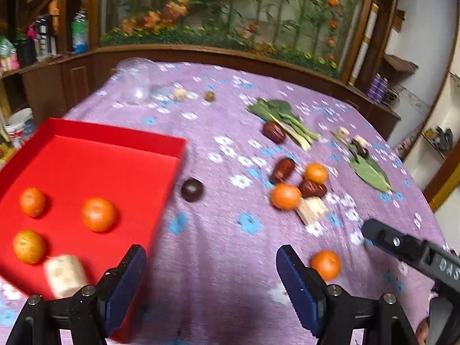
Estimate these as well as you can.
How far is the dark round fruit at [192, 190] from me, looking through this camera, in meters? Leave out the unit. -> 0.229
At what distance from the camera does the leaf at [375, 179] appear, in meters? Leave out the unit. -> 0.327
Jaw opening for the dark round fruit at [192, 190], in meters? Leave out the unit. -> 0.025
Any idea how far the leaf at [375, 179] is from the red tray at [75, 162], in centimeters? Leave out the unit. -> 52.6
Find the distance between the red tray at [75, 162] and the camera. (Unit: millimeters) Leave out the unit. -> 243
